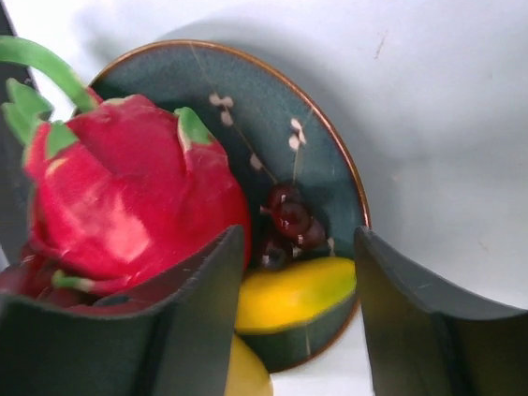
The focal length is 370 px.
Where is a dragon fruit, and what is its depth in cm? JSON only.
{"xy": [136, 186], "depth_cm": 15.5}
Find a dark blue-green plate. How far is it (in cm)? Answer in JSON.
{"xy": [256, 113], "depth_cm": 20.4}
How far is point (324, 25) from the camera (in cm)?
19.4
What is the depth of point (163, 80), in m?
0.212
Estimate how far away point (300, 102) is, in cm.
18.3
